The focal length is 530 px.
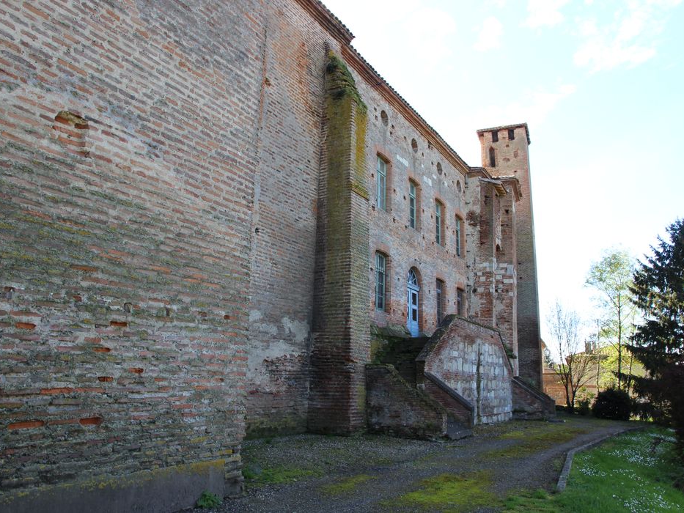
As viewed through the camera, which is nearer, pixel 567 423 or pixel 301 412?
pixel 301 412

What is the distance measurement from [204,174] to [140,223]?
3.74ft

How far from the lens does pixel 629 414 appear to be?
81.8 ft

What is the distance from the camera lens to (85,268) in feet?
16.7

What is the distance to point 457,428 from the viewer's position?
12.5m

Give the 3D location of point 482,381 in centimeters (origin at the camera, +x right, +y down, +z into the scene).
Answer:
(440, 393, 1672)

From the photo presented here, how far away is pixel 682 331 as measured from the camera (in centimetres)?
2405

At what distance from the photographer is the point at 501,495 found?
710 centimetres

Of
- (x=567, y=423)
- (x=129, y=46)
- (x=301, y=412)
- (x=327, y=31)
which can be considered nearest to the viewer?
(x=129, y=46)

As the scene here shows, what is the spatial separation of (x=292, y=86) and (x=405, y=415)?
8.64m

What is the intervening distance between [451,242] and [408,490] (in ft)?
52.8

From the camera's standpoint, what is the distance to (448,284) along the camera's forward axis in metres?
21.6

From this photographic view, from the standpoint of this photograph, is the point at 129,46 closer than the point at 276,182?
Yes

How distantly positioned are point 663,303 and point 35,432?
87.0 ft

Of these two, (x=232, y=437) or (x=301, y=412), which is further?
(x=301, y=412)

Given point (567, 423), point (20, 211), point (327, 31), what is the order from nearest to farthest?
point (20, 211)
point (327, 31)
point (567, 423)

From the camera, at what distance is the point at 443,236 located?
2173 cm

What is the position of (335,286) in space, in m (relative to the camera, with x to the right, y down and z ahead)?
(-0.16, 0.76, 13.26)

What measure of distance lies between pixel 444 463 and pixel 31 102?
8190mm

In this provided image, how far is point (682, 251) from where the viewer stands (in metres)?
25.0

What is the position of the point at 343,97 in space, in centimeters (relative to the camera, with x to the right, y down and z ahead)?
(4, -432, 1446)

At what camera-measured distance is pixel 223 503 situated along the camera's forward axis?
19.9 ft

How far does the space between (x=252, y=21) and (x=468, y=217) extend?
1854cm
